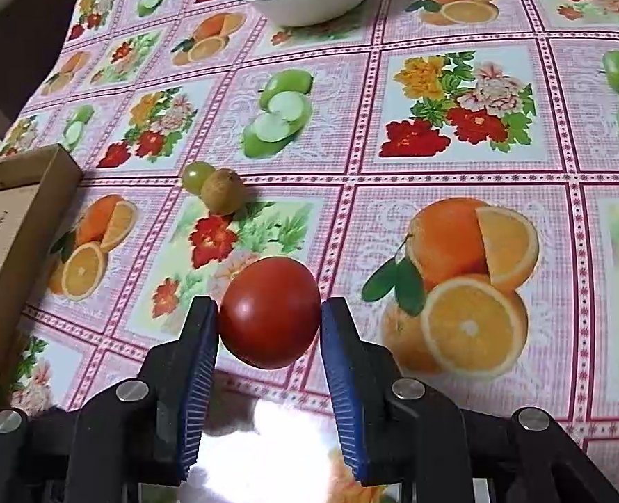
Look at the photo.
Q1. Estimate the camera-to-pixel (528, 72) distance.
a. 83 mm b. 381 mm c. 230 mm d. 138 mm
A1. c

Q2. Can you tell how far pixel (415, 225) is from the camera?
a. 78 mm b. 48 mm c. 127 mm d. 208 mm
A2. d

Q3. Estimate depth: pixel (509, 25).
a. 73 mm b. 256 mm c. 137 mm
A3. b

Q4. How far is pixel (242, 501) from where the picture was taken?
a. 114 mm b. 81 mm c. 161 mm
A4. c

